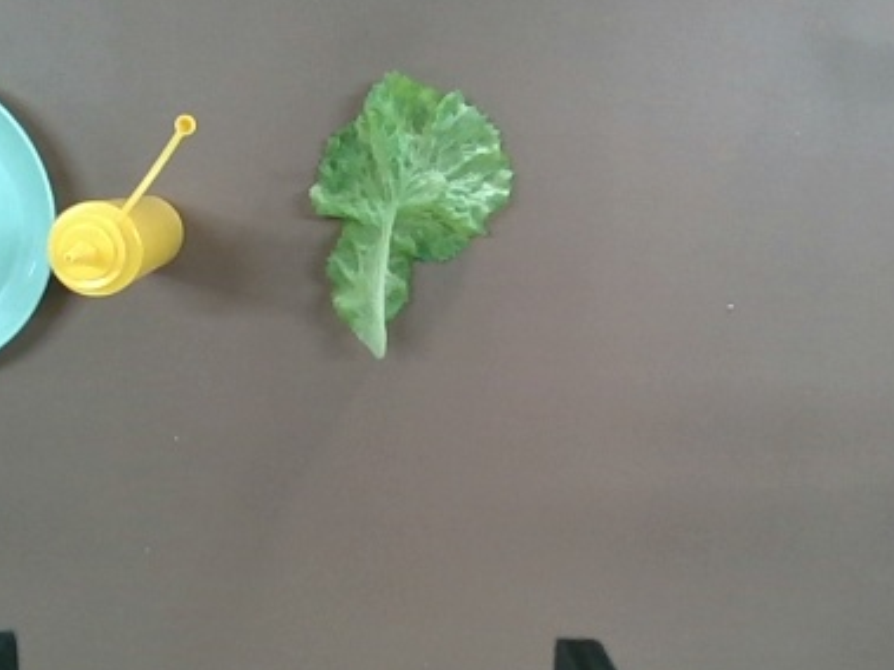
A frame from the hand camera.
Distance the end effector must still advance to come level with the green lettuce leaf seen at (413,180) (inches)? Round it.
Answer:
17in
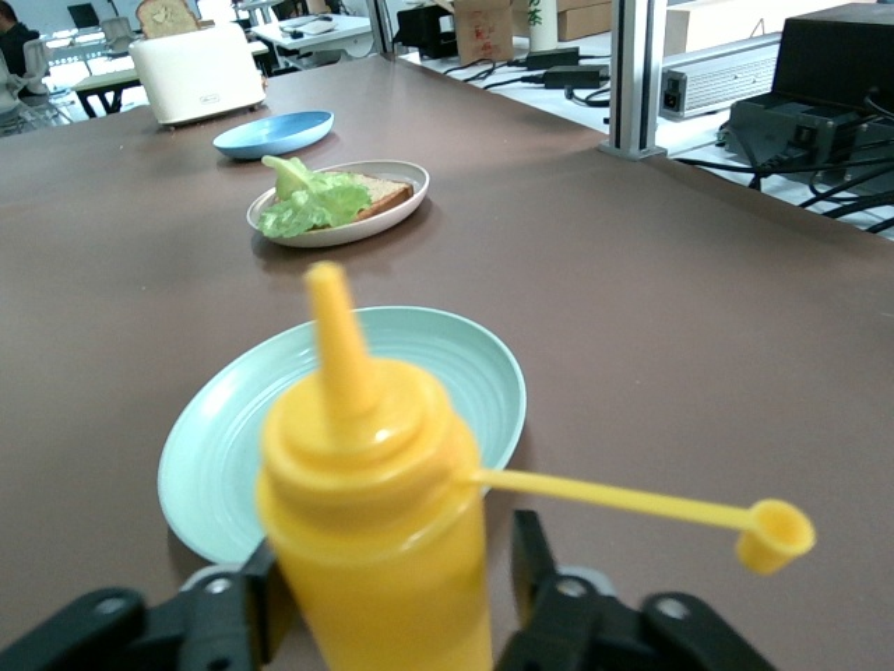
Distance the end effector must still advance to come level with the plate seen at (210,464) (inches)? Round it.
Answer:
5in
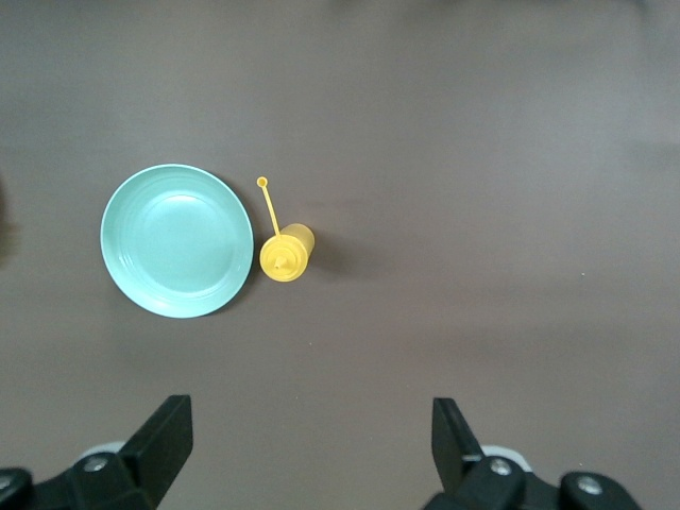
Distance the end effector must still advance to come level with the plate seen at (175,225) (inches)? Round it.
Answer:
15in
